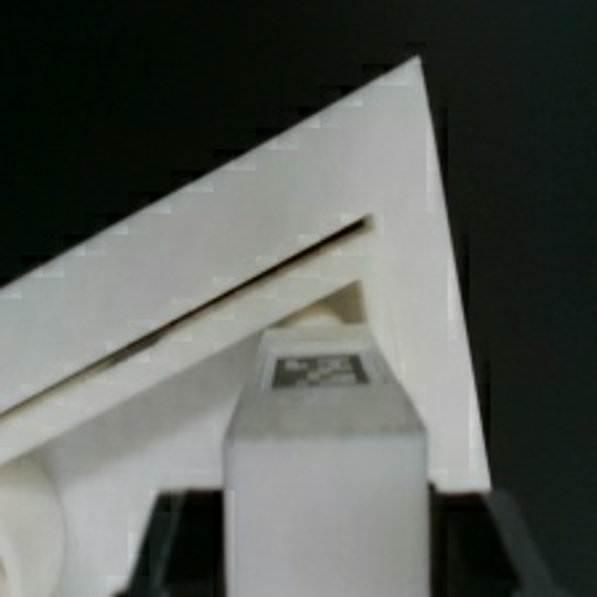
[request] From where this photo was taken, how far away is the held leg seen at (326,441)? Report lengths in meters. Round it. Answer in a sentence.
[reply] The range from the camera to the held leg seen at (326,441) is 0.06 meters.
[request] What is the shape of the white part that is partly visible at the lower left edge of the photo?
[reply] Round
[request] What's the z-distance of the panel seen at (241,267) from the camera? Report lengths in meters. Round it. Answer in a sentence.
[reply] The z-distance from the camera to the panel seen at (241,267) is 0.12 meters.
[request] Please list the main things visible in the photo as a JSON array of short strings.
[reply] ["white block with a marker", "white panel with a raised border", "round white part", "black gripper fingers", "dark surface"]
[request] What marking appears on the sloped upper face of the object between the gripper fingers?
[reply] A black-and-white square-patterned marker
